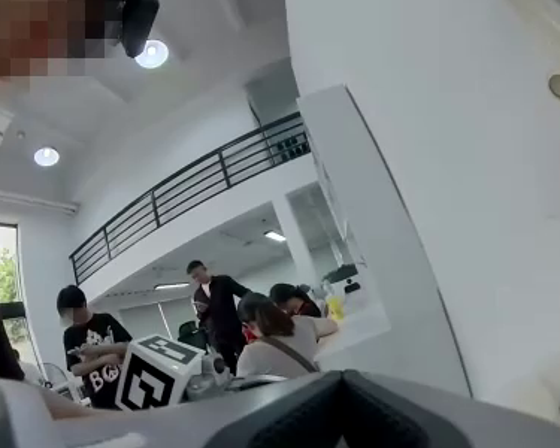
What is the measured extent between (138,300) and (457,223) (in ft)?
23.878

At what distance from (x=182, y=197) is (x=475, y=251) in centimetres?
446.5

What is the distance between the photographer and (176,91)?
15.238 feet

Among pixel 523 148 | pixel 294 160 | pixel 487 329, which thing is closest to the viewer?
pixel 523 148

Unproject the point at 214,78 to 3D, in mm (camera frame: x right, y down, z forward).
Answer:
(-1475, -3018, 4529)

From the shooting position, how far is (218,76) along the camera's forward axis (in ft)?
14.816

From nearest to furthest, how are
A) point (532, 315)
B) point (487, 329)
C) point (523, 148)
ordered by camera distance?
1. point (523, 148)
2. point (532, 315)
3. point (487, 329)

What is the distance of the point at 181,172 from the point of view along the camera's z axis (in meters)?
4.272

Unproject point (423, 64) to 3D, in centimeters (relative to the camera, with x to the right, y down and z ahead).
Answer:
(29.4, -38.0, 40.0)

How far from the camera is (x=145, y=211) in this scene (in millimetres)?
4453

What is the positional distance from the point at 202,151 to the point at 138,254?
88.30 inches

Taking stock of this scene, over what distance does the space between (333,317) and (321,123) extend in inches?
46.23

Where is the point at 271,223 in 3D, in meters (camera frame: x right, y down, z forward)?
(-0.181, -0.016, 4.582)

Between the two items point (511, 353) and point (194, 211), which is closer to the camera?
point (511, 353)

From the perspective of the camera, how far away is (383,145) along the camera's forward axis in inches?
34.86

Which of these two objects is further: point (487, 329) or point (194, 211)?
point (194, 211)

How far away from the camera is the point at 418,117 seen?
0.513m

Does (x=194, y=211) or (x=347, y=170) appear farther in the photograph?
(x=194, y=211)

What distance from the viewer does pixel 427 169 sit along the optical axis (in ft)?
1.868

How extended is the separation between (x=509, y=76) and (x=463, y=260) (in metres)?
0.500

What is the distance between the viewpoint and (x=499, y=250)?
1.086 ft

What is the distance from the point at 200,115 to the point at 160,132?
974 mm

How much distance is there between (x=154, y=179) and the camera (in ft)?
14.833
